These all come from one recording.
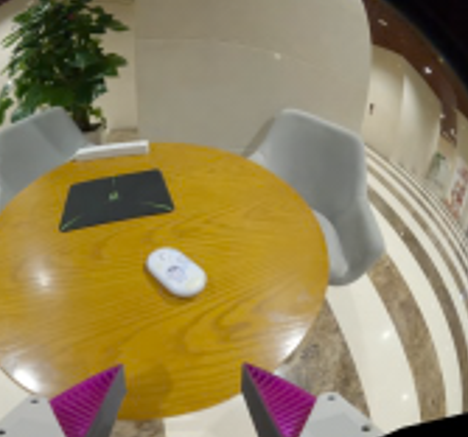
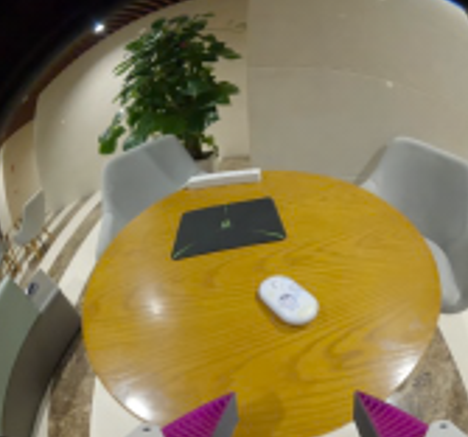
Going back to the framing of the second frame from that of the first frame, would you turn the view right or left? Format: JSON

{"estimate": "left"}

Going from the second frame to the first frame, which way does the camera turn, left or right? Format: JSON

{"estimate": "right"}

